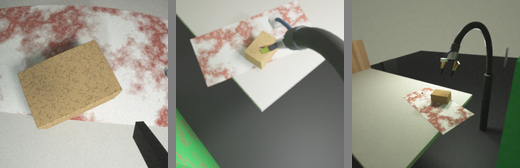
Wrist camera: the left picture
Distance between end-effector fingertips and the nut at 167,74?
~27.6 cm.
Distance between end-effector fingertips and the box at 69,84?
~13.4 cm.
